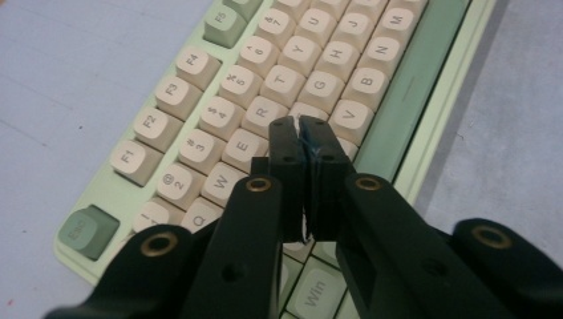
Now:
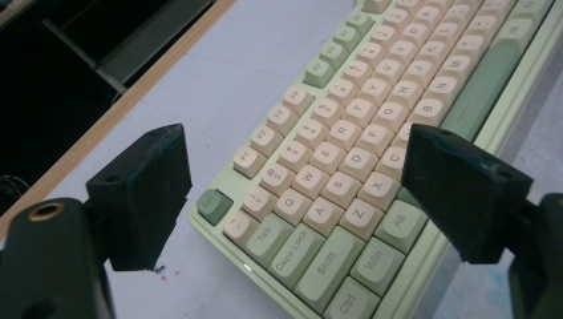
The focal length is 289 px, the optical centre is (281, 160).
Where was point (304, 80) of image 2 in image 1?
[205, 36]
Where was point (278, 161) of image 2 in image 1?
[177, 160]
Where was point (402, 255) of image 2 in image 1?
hidden
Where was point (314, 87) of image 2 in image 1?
[219, 46]
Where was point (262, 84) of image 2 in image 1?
[149, 35]
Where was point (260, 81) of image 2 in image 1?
[147, 31]
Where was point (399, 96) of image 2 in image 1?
[331, 63]
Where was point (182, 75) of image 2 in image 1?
[25, 15]
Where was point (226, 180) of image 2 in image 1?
[105, 190]
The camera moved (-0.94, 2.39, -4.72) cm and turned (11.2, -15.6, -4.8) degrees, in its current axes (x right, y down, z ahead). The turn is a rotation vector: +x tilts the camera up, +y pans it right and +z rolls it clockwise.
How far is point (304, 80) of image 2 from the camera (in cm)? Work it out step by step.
In image 1: (205, 36)
Lens distortion: small
With the camera's turn undone = (205, 36) rotated by (-11.2, 15.6, 4.8) degrees = (295, 99)
Shift in y = 99 - 80 = 19 px
Pixels from centre = 99 - 160 = -61 px
Depth = (focal length * move down - pixels from centre * move ahead) / shift = (289 * 2.39 - (-61) * (-4.72)) / 19 = (690.71 - 287.92) / 19 = 402.79 / 19 = 21.2 cm
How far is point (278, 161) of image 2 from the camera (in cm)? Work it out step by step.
In image 1: (177, 160)
Lens distortion: small
With the camera's turn undone = (177, 160) rotated by (-11.2, 15.6, 4.8) degrees = (257, 211)
Shift in y = 211 - 161 = 50 px
Pixels from centre = 211 - 160 = 51 px
Depth = (focal length * move down - pixels from centre * move ahead) / shift = (289 * 2.39 - 51 * (-4.72)) / 50 = (690.71 - (-240.72)) / 50 = 931.43 / 50 = 18.6 cm
